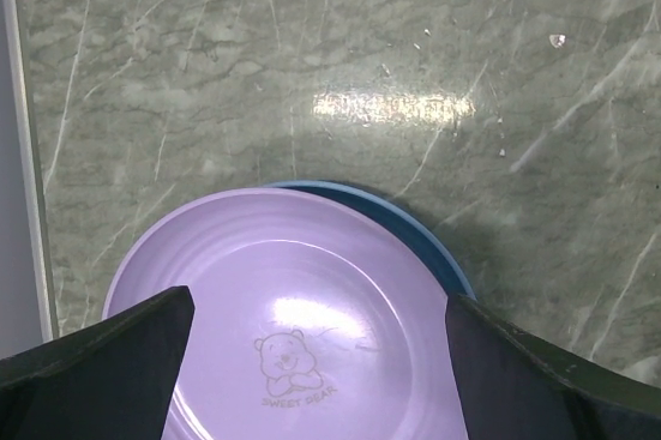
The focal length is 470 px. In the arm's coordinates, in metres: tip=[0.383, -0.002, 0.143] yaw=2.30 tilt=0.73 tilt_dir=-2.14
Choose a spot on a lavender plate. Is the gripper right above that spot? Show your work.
Lavender plate: pixel (316, 416)
Spot straight below the gripper: (364, 253)
Offset right in the picture ≈ -0.028 m
Offset up in the picture ≈ -0.097 m
Picture right, in the arm's axes = (cos(yaw), sin(yaw)) = (cos(2.30), sin(2.30)) = (-0.666, 0.746)
Picture up, in the arm's axes = (-sin(yaw), cos(yaw)) = (-0.746, -0.666)
Move = offset right × picture right + offset up × picture up = -0.028 × (-0.666, 0.746) + (-0.097) × (-0.746, -0.666) = (0.091, 0.044) m
Goal = tip + move = (0.383, -0.002) + (0.091, 0.044) = (0.474, 0.042) m
Length of the move = √(0.091² + 0.044²) = 0.101 m
Lined up (within 0.02 m)? 0.101 ≥ 0.02, so no
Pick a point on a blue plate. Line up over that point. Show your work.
Blue plate: pixel (436, 248)
Spot straight below the gripper: (364, 253)
Offset right in the picture ≈ 0.033 m
Offset up in the picture ≈ -0.001 m
Picture right, in the arm's axes = (cos(yaw), sin(yaw)) = (cos(2.30), sin(2.30)) = (-0.666, 0.746)
Picture up, in the arm's axes = (-sin(yaw), cos(yaw)) = (-0.746, -0.666)
Move = offset right × picture right + offset up × picture up = 0.033 × (-0.666, 0.746) + (-0.001) × (-0.746, -0.666) = (-0.021, 0.025) m
Goal = tip + move = (0.383, -0.002) + (-0.021, 0.025) = (0.362, 0.023) m
Length of the move = √((-0.021)² + 0.025²) = 0.033 m
Lined up before moving (within 0.02 m)? 0.033 ≥ 0.02, so no
